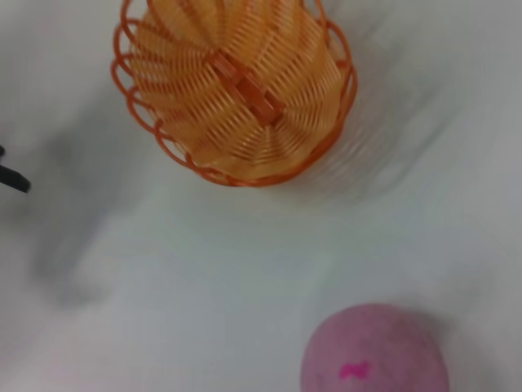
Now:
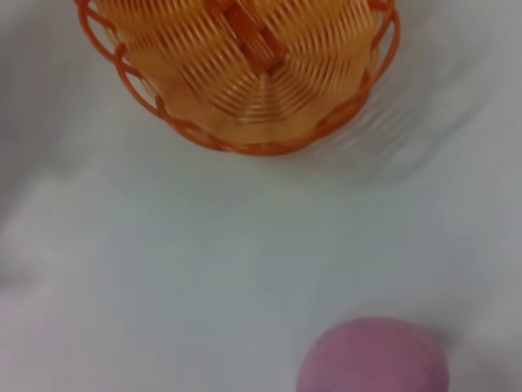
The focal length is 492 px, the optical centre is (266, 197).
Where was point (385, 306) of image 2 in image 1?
[382, 297]
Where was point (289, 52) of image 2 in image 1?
[286, 107]
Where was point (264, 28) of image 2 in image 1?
[267, 92]
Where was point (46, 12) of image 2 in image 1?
[107, 105]
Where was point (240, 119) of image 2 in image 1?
[253, 162]
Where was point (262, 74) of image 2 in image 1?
[266, 126]
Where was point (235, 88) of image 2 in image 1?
[248, 140]
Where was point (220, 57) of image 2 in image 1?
[235, 118]
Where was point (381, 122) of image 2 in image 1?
[365, 151]
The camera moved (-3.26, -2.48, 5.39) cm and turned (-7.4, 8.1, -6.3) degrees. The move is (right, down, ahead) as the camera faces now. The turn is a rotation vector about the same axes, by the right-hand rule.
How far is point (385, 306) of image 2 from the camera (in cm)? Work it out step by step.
Match in image 1: (382, 297)
Lens distortion: small
With the camera's turn undone = (382, 297) rotated by (7.4, -8.1, 6.3) degrees = (301, 239)
Shift in x = 301 - 385 = -84 px
Pixels from centre = 301 - 266 = 35 px
Depth = (focal length × move right - pixels from centre × move ahead) / shift = (492 × (-3.26) - 35 × 5.39) / (-84) = (-1603.92 - 188.65) / (-84) = -1792.57 / (-84) = 21.3 cm
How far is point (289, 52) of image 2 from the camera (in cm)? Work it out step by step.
Match in image 1: (286, 107)
Lens distortion: small
With the camera's turn undone = (286, 107) rotated by (7.4, -8.1, 6.3) degrees = (230, 38)
Shift in x = 230 - 289 = -59 px
Pixels from centre = 230 - 266 = -36 px
Depth = (focal length × move right - pixels from centre × move ahead) / shift = (492 × (-3.26) - (-36) × 5.39) / (-59) = (-1603.92 - (-194.04)) / (-59) = -1409.88 / (-59) = 23.9 cm
